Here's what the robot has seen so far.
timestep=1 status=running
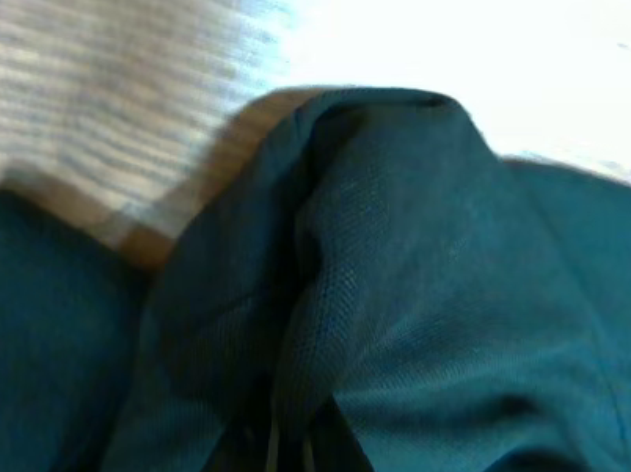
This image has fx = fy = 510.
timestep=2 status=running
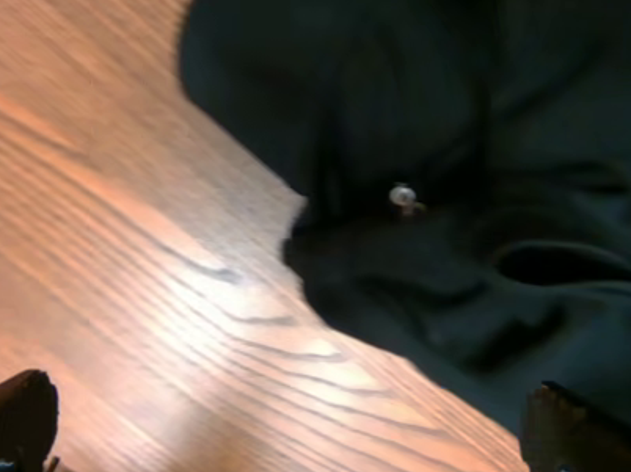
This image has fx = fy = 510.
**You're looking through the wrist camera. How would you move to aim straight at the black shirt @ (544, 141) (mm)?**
Right 102 millimetres / up 11 millimetres.

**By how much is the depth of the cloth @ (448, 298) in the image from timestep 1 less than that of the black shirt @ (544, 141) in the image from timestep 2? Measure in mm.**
60 millimetres.

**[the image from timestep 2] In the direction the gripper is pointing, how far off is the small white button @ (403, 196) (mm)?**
133 millimetres.

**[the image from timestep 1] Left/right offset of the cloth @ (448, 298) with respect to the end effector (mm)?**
Right 45 millimetres.

